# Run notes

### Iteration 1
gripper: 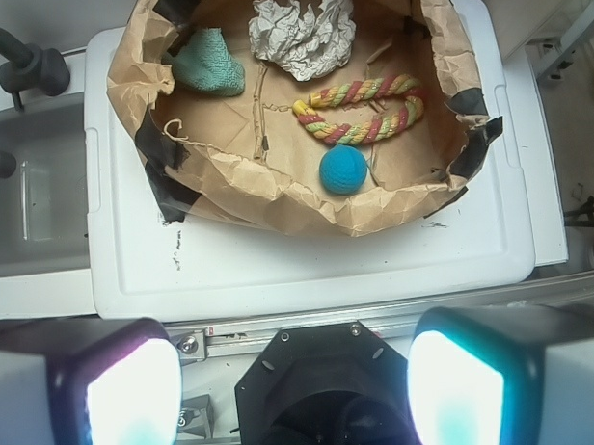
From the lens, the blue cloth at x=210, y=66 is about twenty-seven centimetres away.

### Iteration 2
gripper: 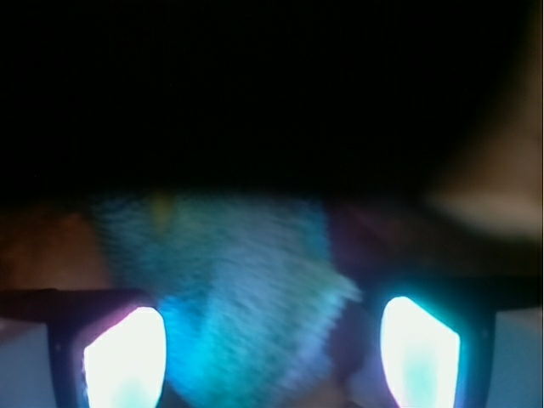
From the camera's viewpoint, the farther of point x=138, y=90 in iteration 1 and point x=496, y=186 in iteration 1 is point x=496, y=186 in iteration 1.
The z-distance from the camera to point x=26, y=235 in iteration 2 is nine centimetres.
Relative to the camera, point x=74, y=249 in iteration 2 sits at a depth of nine centimetres.
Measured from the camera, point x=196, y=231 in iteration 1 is twenty-nine centimetres away.
